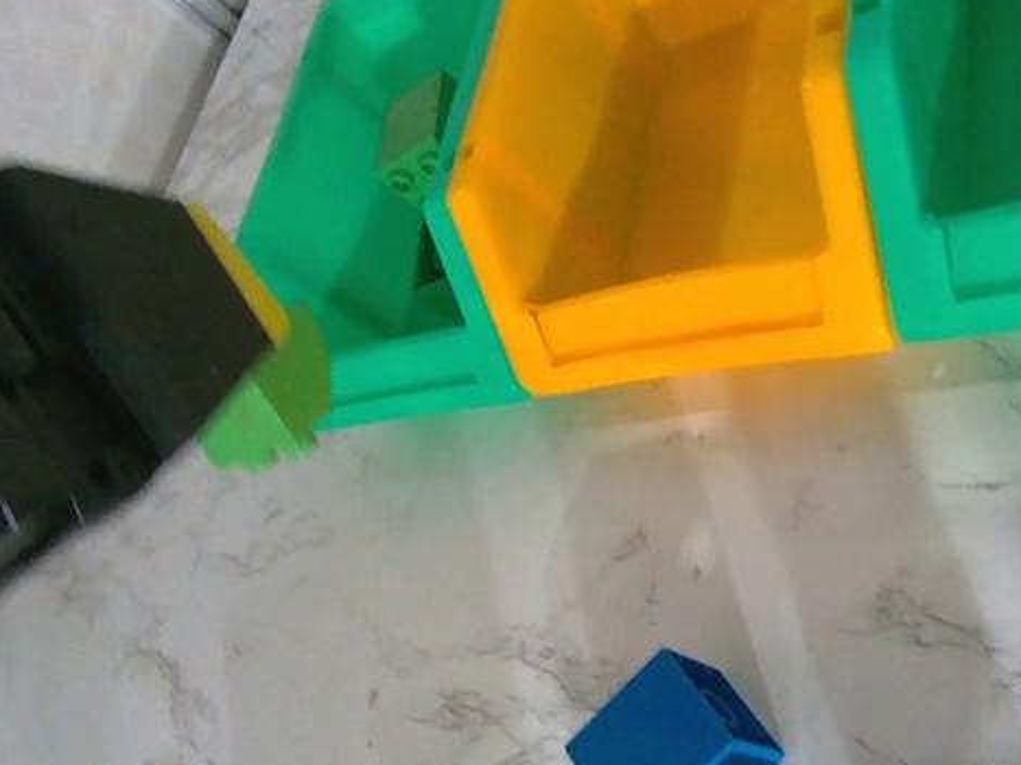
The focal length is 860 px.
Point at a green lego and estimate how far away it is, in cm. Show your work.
Pixel: (265, 422)
Edges: (237, 466), (324, 349)
Size in pixels = sqrt((324 - 237)^2 + (466 - 349)^2) = 146 px
Actual size: about 3.8 cm
Distance from the camera = focal length * actual size / size in pixels = 860 * 3.8 / 146 = 22.4 cm
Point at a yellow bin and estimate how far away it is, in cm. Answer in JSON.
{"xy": [659, 193], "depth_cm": 31.9}
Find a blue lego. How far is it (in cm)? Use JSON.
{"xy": [678, 746], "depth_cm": 20.7}
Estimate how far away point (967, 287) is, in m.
0.200
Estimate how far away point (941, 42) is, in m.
0.225
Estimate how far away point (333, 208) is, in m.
0.351
